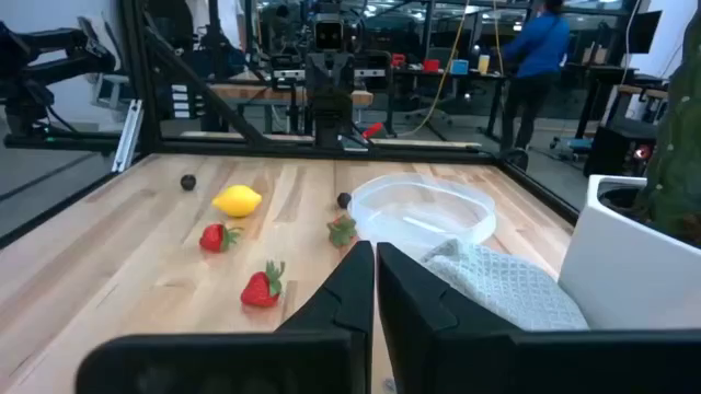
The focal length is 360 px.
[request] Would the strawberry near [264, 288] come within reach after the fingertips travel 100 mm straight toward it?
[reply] No.
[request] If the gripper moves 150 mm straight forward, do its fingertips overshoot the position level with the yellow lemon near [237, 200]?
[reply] No.
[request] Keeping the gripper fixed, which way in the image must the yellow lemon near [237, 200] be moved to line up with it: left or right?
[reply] Right.
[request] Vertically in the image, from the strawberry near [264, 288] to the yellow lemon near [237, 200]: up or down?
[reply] Up.
